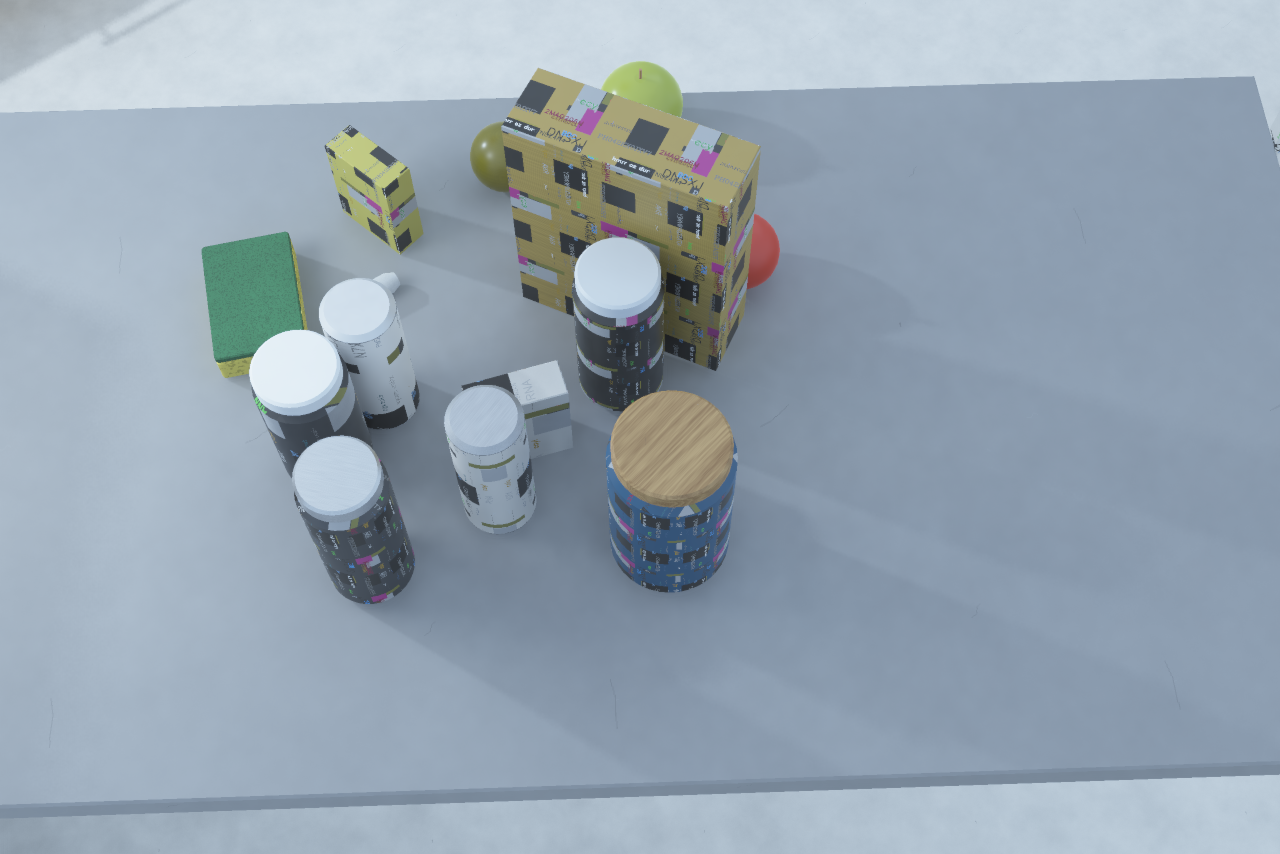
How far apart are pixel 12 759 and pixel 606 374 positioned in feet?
1.59

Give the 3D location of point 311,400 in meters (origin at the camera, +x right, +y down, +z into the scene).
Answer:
(-0.218, -0.018, 1.037)

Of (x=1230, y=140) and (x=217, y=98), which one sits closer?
(x=1230, y=140)

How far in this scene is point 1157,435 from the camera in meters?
1.17

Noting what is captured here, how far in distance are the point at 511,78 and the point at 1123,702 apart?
59.52 inches

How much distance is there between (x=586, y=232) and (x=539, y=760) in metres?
0.37

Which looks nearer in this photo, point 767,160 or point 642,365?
point 642,365

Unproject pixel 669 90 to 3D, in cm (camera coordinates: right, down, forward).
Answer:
(2.4, -27.1, 125.6)

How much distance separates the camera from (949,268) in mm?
1241

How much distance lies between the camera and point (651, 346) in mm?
1110

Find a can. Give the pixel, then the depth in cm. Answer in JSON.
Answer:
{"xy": [372, 350], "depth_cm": 107.2}

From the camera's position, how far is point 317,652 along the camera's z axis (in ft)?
3.58

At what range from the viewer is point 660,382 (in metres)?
1.18

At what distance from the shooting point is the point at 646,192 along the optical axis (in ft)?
3.40

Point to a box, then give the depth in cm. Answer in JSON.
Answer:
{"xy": [635, 192], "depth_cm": 104.2}

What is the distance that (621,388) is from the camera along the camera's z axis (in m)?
1.14

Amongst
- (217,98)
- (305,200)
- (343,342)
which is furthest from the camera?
(217,98)

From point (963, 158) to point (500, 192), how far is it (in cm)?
38.4

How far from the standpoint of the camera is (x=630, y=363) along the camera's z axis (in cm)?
111.4
